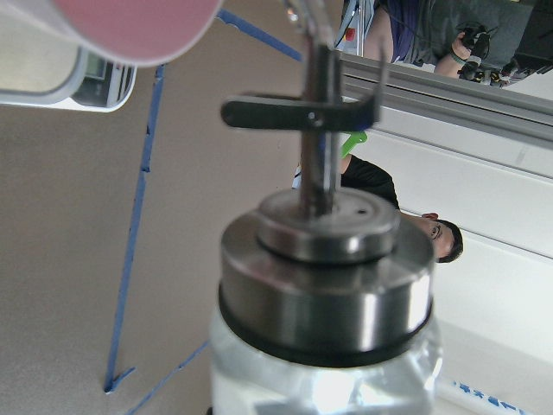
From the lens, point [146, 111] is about 11.3 inches away.
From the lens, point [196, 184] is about 15.2 inches away.
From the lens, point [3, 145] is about 7.7 inches away.
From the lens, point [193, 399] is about 22.9 inches away.
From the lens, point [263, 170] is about 21.4 inches away.
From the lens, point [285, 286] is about 6.4 inches away.
